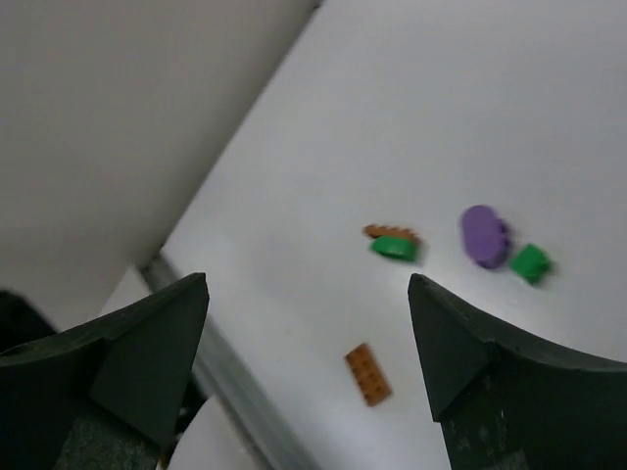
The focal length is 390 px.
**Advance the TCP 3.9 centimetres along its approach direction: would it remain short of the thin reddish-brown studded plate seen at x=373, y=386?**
Yes.

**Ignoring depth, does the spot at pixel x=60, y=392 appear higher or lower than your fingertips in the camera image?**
Lower.

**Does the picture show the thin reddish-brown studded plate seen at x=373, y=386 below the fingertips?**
Yes.

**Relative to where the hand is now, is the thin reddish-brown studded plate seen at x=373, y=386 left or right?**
Right.

